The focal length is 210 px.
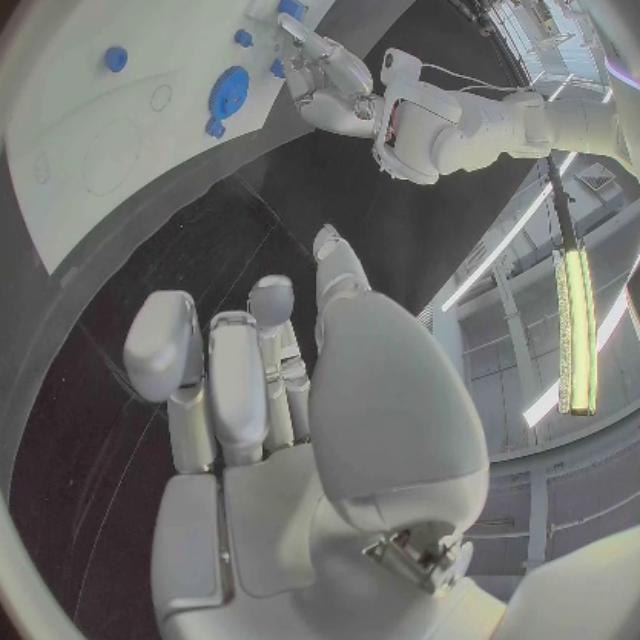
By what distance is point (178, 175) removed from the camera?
0.23m

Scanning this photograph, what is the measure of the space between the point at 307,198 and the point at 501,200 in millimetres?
1233

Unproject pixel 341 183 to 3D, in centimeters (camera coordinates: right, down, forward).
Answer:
(10.6, -56.7, 97.7)

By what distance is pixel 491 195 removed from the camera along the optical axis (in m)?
0.92

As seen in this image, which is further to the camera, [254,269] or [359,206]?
[359,206]

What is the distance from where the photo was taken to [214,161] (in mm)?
292

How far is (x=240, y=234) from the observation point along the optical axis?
80.2 centimetres

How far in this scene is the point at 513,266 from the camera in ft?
7.40

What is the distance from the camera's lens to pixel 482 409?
2022mm

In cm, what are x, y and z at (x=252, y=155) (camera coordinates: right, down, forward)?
(-16.0, -30.3, 40.9)

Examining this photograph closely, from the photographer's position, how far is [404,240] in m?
1.12

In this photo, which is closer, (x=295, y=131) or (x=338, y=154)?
(x=295, y=131)

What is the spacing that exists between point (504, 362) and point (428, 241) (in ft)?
6.86

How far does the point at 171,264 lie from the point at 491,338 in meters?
3.27

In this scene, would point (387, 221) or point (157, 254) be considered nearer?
point (157, 254)

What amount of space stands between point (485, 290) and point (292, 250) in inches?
127.66

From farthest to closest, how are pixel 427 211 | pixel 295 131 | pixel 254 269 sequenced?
pixel 427 211 → pixel 254 269 → pixel 295 131

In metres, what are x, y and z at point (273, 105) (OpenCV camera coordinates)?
(-0.094, -0.332, 0.313)

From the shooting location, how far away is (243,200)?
2.671 ft

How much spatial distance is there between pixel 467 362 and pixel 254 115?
3115 millimetres

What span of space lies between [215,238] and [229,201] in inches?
5.95

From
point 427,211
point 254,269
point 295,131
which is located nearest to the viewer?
point 295,131

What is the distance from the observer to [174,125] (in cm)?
15.3
